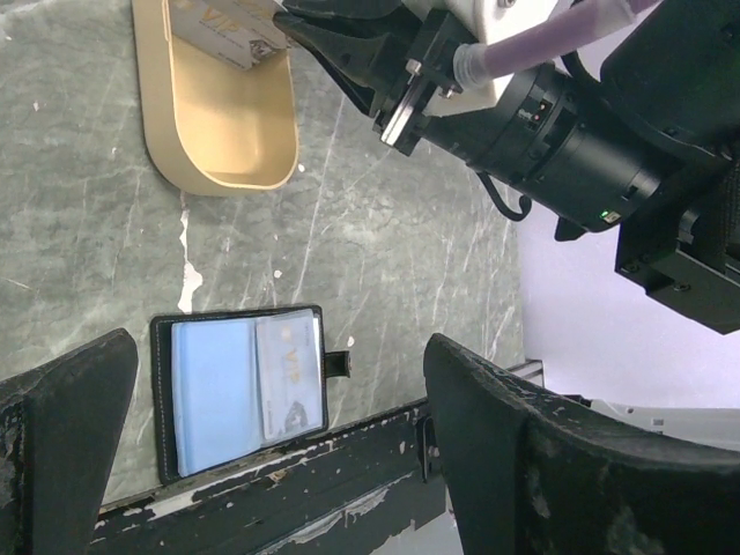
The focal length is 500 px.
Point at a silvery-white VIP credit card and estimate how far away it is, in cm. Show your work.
Location: (287, 332)
Edge pixels: (286, 313), (294, 436)
Apparent size = √((294 − 286)² + (436 − 313)²) = 123 px
Real size ≈ 9.5 cm
Distance from the camera = focal length × real size / apparent size = 500 × 9.5 / 123 = 38.6 cm
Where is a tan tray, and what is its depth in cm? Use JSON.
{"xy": [219, 115], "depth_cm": 35.5}
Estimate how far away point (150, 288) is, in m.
0.314
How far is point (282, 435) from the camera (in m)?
0.377
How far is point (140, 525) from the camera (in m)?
0.300
